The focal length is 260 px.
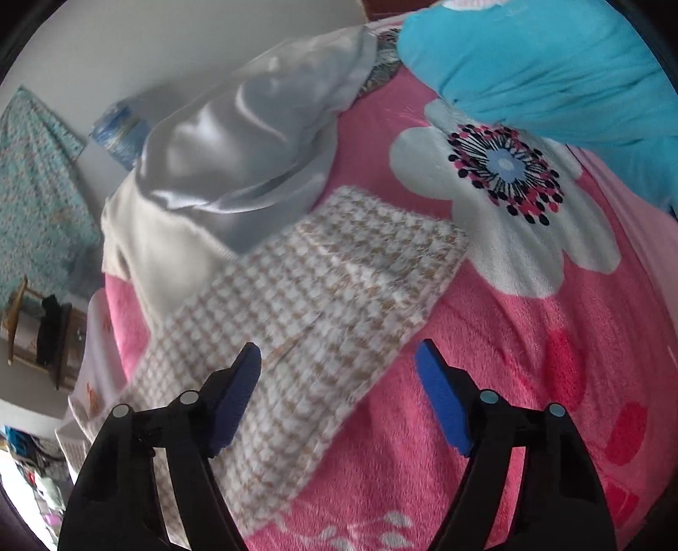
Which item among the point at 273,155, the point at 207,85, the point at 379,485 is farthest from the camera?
the point at 207,85

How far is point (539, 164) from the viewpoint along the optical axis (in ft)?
0.59

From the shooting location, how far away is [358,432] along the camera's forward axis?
0.463 ft

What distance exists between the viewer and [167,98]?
3.181ft

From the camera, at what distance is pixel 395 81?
0.30 meters

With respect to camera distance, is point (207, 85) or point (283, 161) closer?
point (283, 161)

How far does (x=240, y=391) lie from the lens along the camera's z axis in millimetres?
85

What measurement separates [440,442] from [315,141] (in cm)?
28.4

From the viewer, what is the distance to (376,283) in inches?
6.47

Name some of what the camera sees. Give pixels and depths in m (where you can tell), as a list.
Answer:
- blue pillow (543, 72)
- pink flowered blanket (530, 360): 0.122 m

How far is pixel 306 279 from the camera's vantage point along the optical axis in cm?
18.1

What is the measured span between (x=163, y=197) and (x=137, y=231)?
0.250 ft

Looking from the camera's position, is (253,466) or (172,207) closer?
(253,466)

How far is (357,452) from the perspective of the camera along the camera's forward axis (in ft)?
0.44

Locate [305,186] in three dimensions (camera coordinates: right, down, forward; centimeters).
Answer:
(-2.7, -8.2, 21.6)

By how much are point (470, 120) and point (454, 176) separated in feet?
0.35

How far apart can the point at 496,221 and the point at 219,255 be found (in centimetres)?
21.9

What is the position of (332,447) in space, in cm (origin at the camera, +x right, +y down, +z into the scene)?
(-0.3, 10.5, 14.0)
